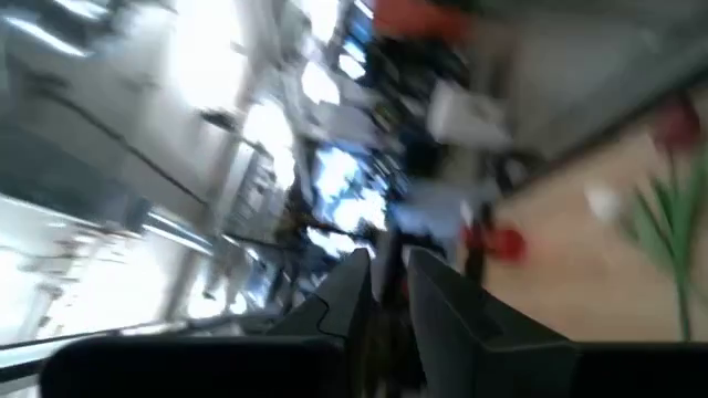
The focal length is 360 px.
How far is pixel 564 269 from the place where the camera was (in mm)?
472

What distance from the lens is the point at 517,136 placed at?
272.7 centimetres

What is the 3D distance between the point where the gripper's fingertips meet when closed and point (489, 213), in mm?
716

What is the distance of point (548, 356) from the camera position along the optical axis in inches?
1.75

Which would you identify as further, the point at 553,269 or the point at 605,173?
the point at 553,269

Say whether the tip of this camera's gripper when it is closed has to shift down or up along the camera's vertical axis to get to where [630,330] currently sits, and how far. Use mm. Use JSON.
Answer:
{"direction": "down", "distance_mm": 108}

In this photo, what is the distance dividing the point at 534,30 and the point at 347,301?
11.555 ft

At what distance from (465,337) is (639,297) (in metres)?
0.382

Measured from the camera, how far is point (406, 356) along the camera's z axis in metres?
0.652

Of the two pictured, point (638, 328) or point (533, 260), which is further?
point (533, 260)

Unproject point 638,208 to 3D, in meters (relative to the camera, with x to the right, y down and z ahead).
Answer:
(0.282, 0.008, 0.357)

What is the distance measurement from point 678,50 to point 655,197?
65.16 inches

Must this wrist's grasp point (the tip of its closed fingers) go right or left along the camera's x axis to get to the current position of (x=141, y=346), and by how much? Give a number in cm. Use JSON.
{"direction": "left", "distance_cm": 3.2}

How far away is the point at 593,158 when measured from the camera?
1.543 ft

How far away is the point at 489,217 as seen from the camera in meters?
0.768

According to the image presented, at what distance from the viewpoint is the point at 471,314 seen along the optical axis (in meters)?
0.067

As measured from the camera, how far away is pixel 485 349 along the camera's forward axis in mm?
61

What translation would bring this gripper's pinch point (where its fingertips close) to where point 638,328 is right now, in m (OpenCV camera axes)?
(0.257, 0.103, 0.230)

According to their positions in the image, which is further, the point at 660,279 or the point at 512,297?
the point at 512,297

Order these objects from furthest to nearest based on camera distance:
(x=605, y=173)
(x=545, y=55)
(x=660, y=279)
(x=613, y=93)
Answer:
(x=545, y=55) > (x=613, y=93) > (x=605, y=173) > (x=660, y=279)

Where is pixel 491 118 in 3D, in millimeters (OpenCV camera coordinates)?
(1096, -667, 2929)

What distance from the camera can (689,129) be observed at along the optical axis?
0.323 m

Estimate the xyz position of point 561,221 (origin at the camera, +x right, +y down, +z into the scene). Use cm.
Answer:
(28.7, 2.9, 50.4)

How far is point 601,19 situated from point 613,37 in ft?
0.751

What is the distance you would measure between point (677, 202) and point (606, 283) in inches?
4.58

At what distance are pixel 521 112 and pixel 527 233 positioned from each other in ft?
8.286

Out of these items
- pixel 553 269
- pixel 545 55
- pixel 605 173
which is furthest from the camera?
pixel 545 55
